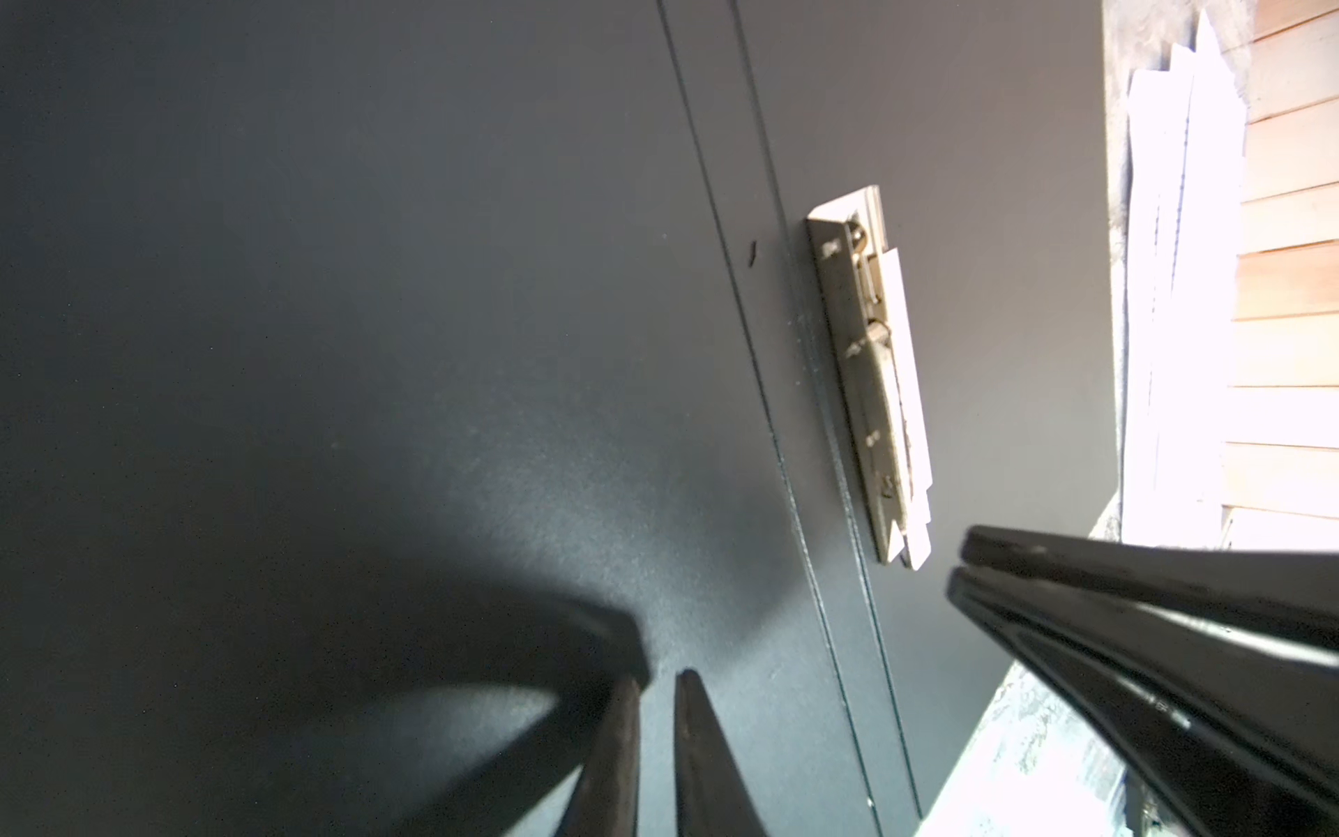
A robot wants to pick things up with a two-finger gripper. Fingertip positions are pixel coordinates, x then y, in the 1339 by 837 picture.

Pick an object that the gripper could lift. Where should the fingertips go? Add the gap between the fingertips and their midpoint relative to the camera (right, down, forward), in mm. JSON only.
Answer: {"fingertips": [[831, 451], [924, 374]], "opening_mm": 49, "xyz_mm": [64, -5, 133]}

